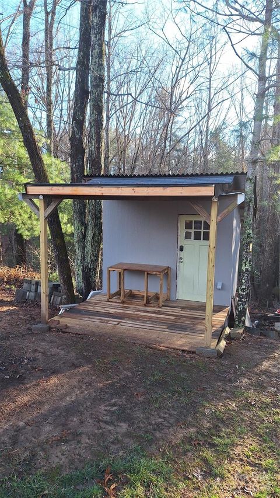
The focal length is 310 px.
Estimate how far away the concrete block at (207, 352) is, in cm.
423.8
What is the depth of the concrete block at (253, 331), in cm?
584.8
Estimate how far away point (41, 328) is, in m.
5.117
